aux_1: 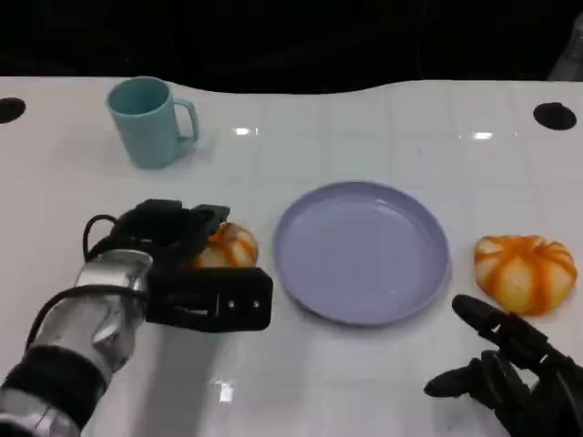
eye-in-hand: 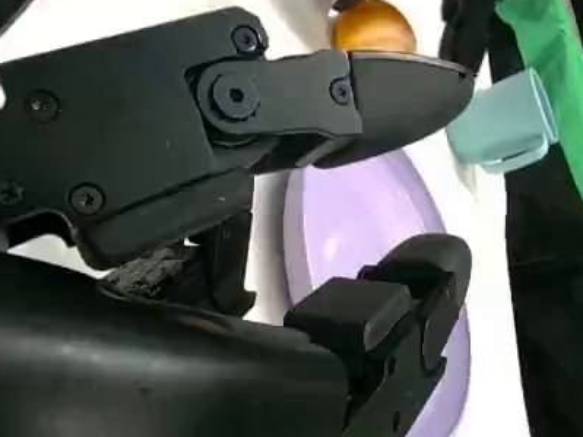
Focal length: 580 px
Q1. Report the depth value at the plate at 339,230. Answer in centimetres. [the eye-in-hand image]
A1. 34

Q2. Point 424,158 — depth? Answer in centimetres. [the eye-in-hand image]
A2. 48

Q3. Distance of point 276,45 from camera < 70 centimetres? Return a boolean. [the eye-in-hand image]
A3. True

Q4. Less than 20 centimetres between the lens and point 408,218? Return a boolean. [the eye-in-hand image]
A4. False

